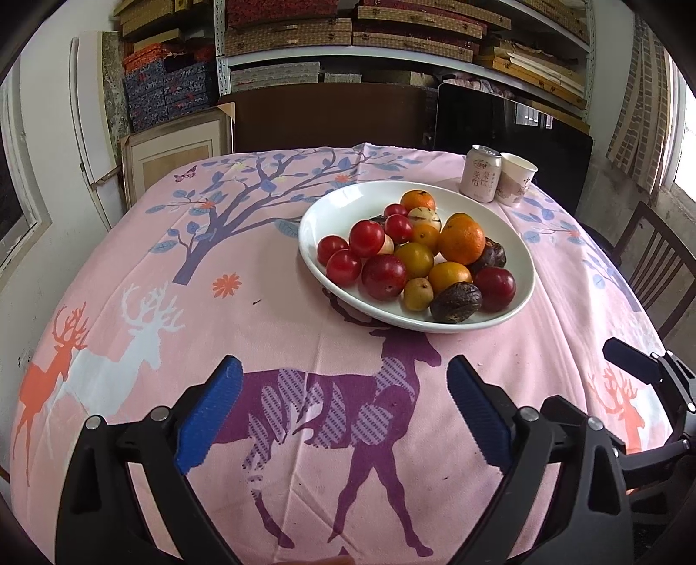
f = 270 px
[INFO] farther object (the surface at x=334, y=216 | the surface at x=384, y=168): surface at x=384, y=168
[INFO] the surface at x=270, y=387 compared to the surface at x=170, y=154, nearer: surface at x=270, y=387
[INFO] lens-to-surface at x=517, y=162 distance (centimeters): 36.9
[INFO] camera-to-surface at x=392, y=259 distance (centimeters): 21.6
